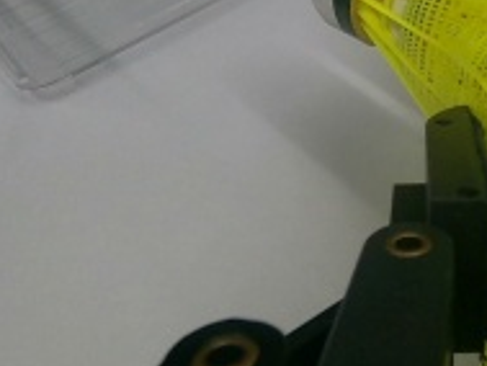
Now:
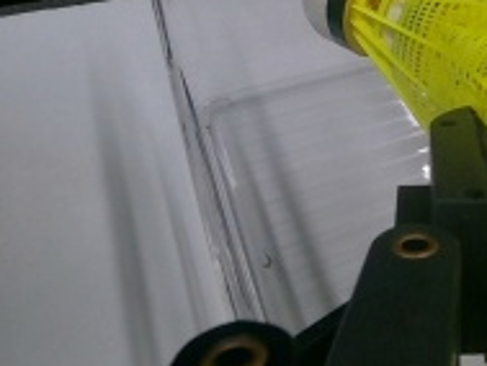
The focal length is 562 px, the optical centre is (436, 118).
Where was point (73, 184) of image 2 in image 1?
out of view
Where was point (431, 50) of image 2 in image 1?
moved
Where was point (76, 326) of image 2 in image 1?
out of view
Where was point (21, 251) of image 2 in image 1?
out of view
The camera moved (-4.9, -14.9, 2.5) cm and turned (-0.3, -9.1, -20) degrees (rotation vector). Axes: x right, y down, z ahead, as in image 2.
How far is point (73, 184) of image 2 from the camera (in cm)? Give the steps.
Same point in image 1: out of view, so can't triangulate
Depth by eye ≈ 21.9 cm
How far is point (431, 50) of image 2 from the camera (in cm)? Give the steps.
Same point in image 1: it moved, so can't triangulate
Depth by eye ≈ 13.8 cm
